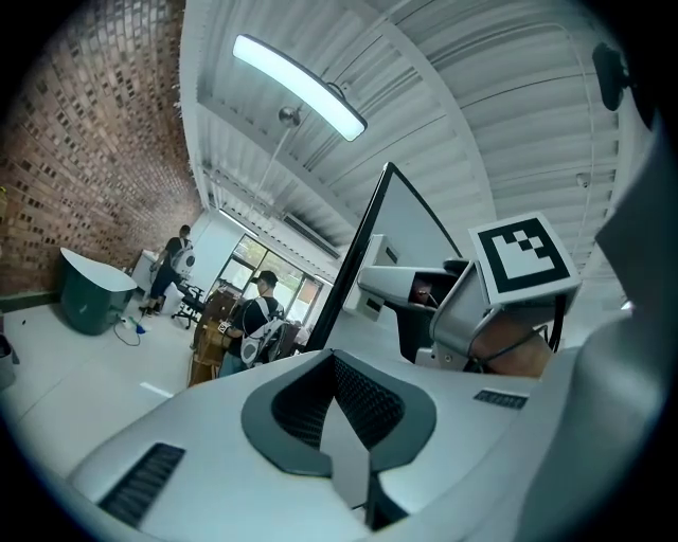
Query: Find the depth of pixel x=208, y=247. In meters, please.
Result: 3.74 meters
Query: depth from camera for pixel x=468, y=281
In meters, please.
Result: 0.09 meters
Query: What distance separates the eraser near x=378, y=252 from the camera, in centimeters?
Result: 22 centimeters
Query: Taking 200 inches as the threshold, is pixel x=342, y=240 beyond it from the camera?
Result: no
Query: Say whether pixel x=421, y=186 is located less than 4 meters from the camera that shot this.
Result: yes
